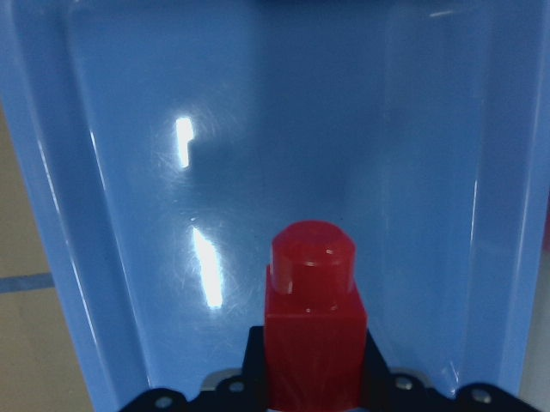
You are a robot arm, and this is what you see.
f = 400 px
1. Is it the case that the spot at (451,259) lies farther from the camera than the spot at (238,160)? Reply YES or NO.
YES
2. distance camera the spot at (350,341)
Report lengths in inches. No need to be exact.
5 inches
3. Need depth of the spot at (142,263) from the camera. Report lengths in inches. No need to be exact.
9 inches
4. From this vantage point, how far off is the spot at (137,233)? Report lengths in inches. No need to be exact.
9 inches
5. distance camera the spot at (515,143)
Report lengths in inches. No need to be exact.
8 inches
